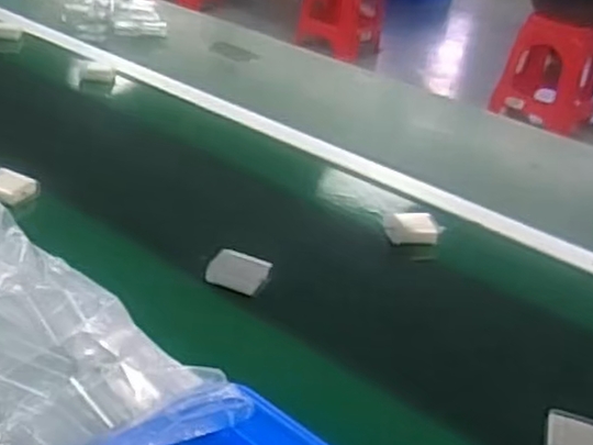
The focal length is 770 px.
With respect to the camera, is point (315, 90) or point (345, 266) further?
point (315, 90)

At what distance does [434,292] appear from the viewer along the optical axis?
811 millimetres

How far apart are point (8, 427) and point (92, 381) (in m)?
0.07

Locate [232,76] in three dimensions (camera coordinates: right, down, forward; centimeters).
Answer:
(-10.7, -24.0, 128.9)

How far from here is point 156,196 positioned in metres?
1.02

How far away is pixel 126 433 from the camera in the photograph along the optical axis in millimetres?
489

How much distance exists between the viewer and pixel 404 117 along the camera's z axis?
1.20 m

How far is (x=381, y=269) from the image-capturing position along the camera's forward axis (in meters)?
0.82

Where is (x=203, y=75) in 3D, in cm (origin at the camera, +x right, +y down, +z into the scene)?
(-15.4, -24.1, 128.0)

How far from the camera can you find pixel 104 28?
127.4cm

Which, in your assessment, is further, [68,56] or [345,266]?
[68,56]

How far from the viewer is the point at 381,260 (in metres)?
0.82

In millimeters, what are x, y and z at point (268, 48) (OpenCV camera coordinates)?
(-48, -287, 1303)

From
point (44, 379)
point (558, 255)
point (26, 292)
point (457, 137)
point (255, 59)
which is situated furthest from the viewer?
point (255, 59)

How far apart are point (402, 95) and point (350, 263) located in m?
0.46

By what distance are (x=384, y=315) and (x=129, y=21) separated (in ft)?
2.50

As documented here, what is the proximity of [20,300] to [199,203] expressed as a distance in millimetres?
479

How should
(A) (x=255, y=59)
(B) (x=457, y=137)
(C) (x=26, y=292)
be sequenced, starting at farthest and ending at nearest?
(A) (x=255, y=59) > (B) (x=457, y=137) > (C) (x=26, y=292)

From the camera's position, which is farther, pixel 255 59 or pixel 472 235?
pixel 255 59

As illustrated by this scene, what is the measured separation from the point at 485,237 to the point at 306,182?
23.3 centimetres

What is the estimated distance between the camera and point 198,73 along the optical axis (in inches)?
50.48

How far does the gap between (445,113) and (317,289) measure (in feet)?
1.53

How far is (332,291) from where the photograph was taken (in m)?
0.81
